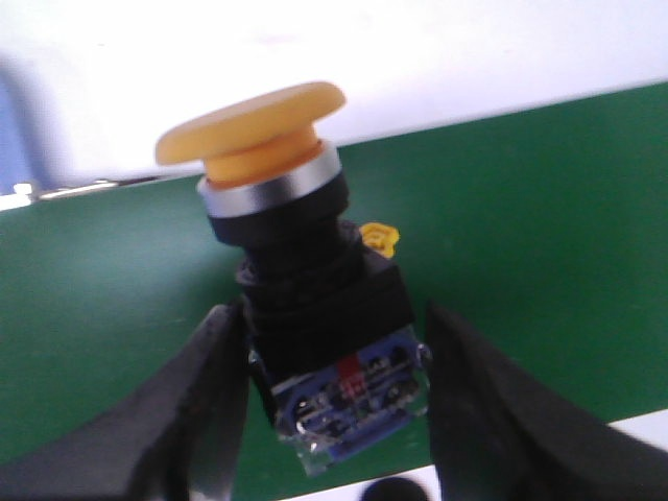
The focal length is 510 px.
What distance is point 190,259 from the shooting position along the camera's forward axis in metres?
0.22

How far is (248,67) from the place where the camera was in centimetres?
25.3

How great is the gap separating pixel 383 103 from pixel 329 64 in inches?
1.32

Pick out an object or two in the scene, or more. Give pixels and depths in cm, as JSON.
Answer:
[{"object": "button", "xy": [304, 303], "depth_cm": 10.8}, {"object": "green belt", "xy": [543, 231], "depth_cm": 23.2}]

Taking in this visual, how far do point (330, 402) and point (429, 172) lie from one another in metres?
0.13

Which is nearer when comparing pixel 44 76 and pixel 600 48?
pixel 44 76

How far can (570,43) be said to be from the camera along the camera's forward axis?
26.3 centimetres

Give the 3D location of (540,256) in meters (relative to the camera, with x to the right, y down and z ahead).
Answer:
(0.093, 0.013, 0.233)

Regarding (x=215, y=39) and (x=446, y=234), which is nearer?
(x=446, y=234)

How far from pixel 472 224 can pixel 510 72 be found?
8.9 cm

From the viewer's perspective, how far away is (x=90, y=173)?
0.24 m

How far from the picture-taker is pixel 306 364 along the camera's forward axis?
11.1 cm

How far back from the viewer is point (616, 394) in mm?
243

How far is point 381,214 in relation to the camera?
0.23 m

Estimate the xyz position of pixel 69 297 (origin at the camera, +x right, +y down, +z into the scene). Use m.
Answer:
(-0.113, 0.030, 0.219)

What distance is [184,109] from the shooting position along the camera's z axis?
0.25 metres

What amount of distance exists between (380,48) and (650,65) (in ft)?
0.46

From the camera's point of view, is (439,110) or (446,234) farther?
(439,110)
